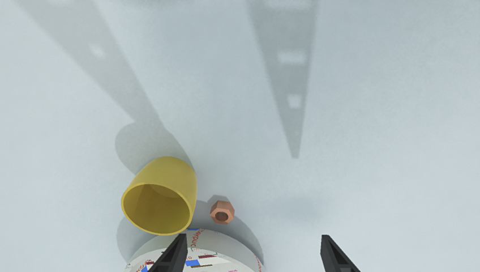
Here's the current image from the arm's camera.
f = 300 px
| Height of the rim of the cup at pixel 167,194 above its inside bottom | 32mm |
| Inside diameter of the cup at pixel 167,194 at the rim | 44mm |
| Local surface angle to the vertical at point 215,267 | 90° |
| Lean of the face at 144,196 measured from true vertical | 10° |
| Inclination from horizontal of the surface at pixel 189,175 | 80° |
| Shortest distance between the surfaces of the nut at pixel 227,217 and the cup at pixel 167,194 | 18mm |
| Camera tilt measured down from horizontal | 59° |
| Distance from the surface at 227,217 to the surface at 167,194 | 49mm |
